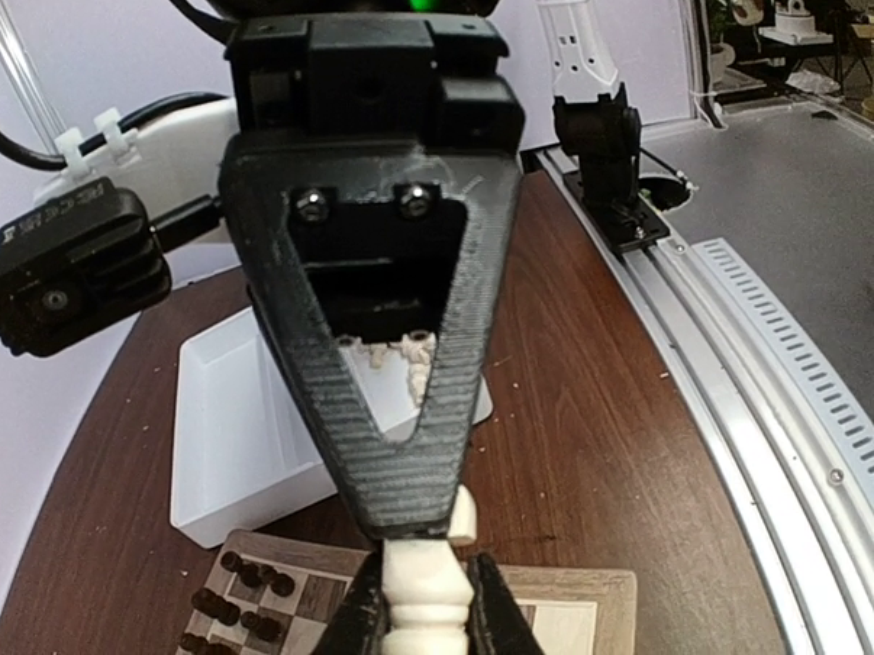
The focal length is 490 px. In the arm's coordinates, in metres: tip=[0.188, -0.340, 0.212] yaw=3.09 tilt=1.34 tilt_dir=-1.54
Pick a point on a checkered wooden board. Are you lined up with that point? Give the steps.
Checkered wooden board: pixel (579, 612)
Going straight down, the gripper lands at: (429, 574)
Error right in the picture ≈ 0.025 m
Error up in the picture ≈ 0.037 m (measured parallel to the ground, though from here the point appears below the landing spot)
Picture right, in the arm's axes = (cos(yaw), sin(yaw)) = (cos(3.09), sin(3.09)) = (-0.999, 0.052)
Picture up, in the arm's axes = (-sin(yaw), cos(yaw)) = (-0.052, -0.999)
Move = error right × picture right + error up × picture up = 0.025 × (-0.999, 0.052) + 0.037 × (-0.052, -0.999) = (-0.027, -0.036) m
New position = tip + move = (0.188, -0.340) + (-0.027, -0.036) = (0.161, -0.376) m
Length of the move = √((-0.027)² + (-0.036)²) = 0.045 m
Lined up (within 0.02 m)? 0.045 ≥ 0.02, so no
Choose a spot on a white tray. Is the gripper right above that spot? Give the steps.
White tray: pixel (247, 467)
Going straight down, the gripper lands at: (429, 574)
Error right in the picture ≈ -0.234 m
Error up in the picture ≈ 0.196 m
Picture right, in the arm's axes = (cos(yaw), sin(yaw)) = (cos(3.09), sin(3.09)) = (-0.999, 0.052)
Picture up, in the arm's axes = (-sin(yaw), cos(yaw)) = (-0.052, -0.999)
Move = error right × picture right + error up × picture up = -0.234 × (-0.999, 0.052) + 0.196 × (-0.052, -0.999) = (0.224, -0.208) m
New position = tip + move = (0.188, -0.340) + (0.224, -0.208) = (0.412, -0.548) m
Length of the move = √(0.224² + (-0.208)²) = 0.306 m
Lined up (within 0.02 m)? 0.306 ≥ 0.02, so no
